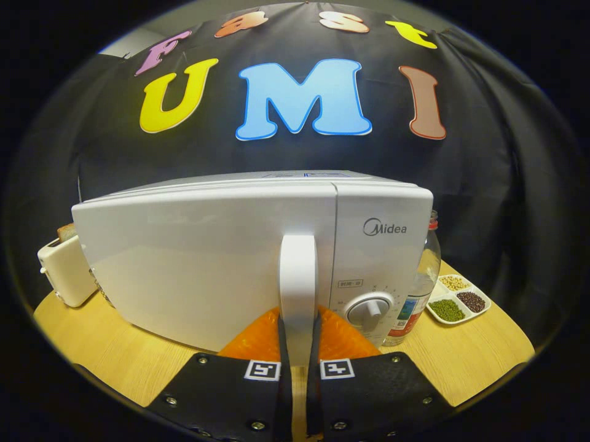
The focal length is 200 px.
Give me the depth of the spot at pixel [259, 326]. around 10.2 cm
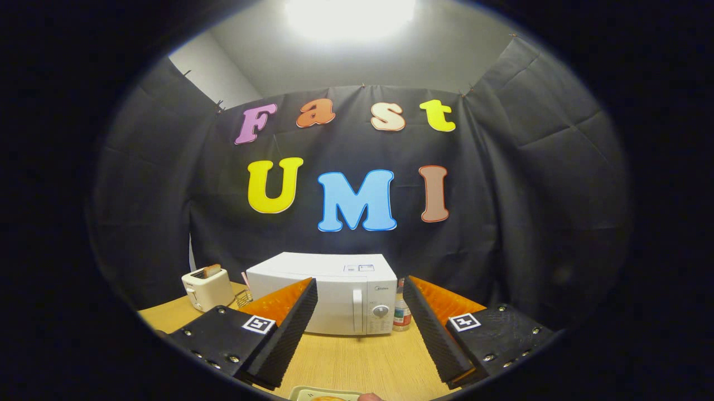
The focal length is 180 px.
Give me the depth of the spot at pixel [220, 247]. around 74.6 cm
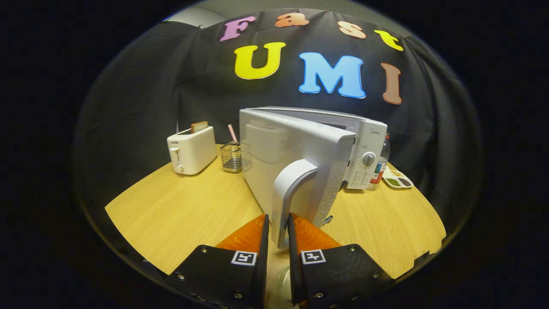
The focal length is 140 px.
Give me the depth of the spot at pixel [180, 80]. around 65.0 cm
